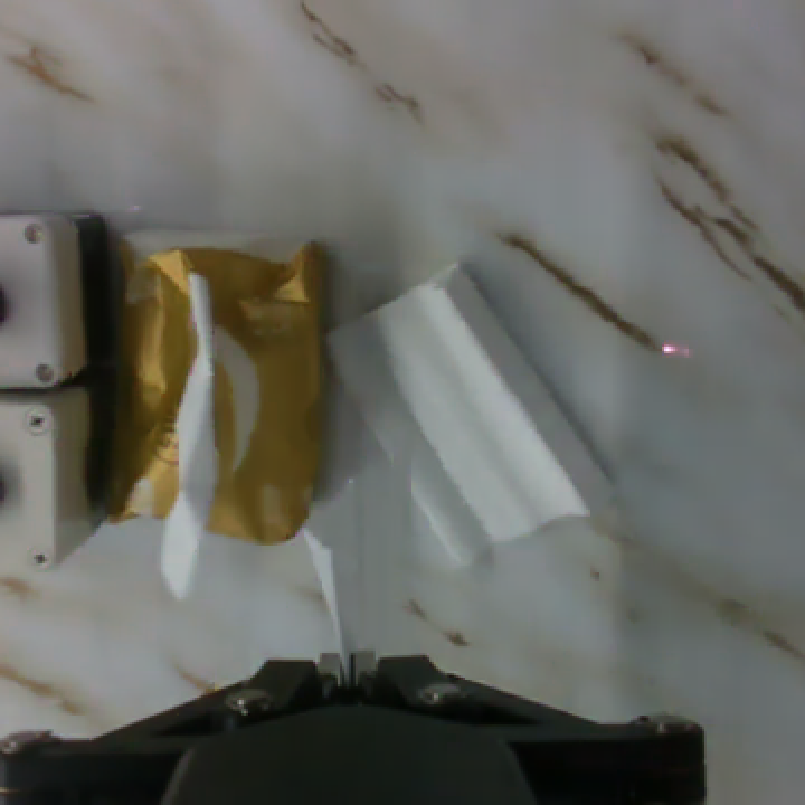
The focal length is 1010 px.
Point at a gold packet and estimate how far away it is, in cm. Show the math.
Location: (260, 271)
Opposite edges: (129, 382), (321, 392)
Size in pixels = √((321 - 129)² + (392 - 382)²) = 192 px
Real size ≈ 8.6 cm
Depth = focal length × real size / size in pixels = 1010 × 8.6 / 192 = 45.2 cm
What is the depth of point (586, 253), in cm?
45.6
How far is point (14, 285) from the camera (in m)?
0.417
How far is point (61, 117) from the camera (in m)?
0.468
